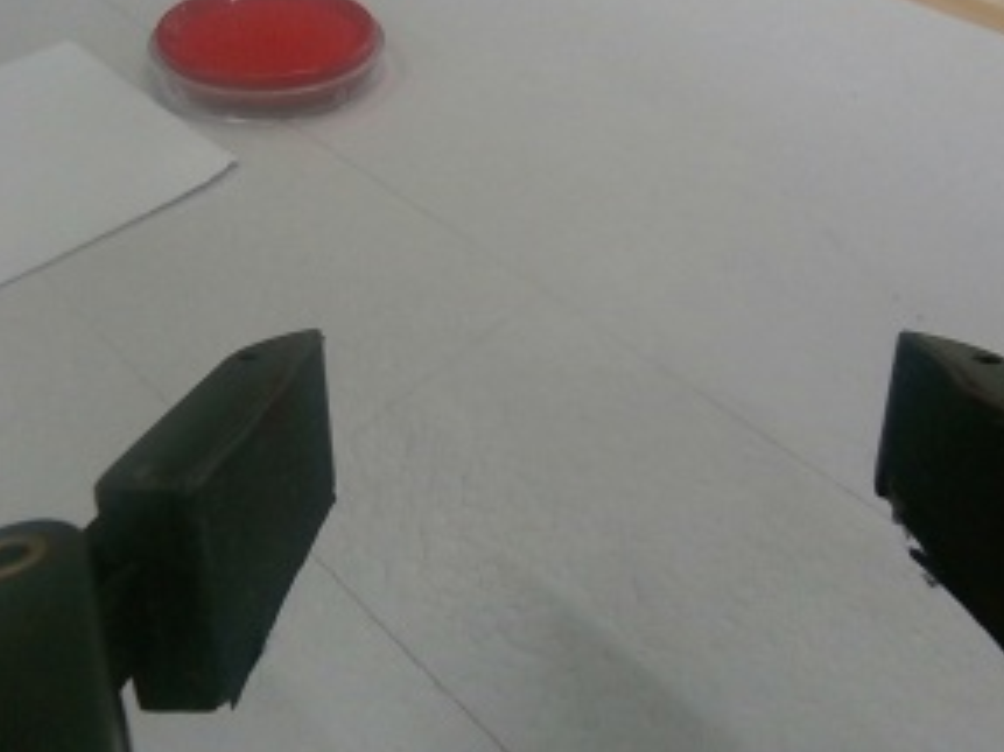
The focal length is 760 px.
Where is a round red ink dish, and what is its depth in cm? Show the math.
Location: (264, 47)
Endpoints: (152, 50), (379, 50)
Apparent size = 379 - 152 = 227 px
Physical size ≈ 7.5 cm
Distance from the camera = focal length * physical size / apparent size = 760 * 7.5 / 227 = 25.1 cm
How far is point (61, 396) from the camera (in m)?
0.17
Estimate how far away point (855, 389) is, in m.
0.19
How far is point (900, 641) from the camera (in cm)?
14.9
